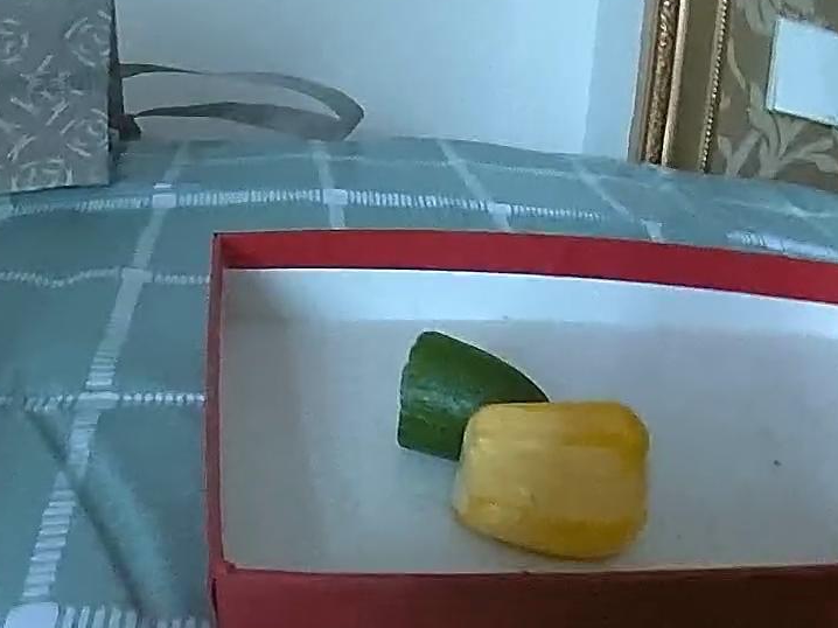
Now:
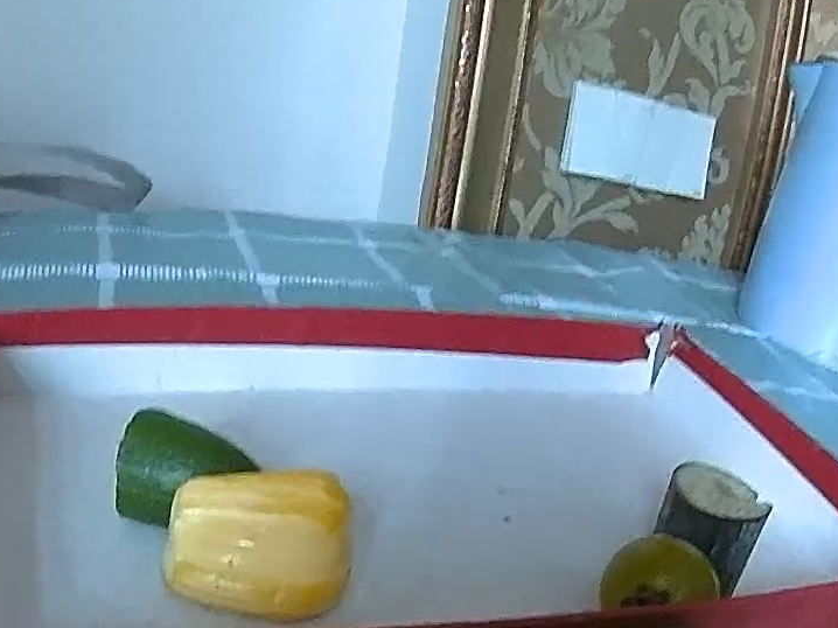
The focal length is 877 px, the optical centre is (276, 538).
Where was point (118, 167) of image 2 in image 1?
[328, 95]
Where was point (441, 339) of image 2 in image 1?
[687, 274]
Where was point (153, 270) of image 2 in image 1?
[382, 197]
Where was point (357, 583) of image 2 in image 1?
[645, 523]
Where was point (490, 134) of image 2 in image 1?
[697, 70]
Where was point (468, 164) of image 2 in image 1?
[676, 99]
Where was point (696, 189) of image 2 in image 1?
out of view
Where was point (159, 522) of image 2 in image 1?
[446, 452]
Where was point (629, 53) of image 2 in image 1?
out of view
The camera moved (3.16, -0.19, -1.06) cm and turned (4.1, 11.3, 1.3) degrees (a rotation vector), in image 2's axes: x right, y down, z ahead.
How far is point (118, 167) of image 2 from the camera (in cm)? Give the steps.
Match in image 1: (328, 95)
Lens distortion: too large to triangulate
Estimated depth ≈ 58.5 cm
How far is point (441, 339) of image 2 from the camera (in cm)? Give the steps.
Match in image 1: (687, 274)
Lens distortion: too large to triangulate
Estimated depth ≈ 36.9 cm
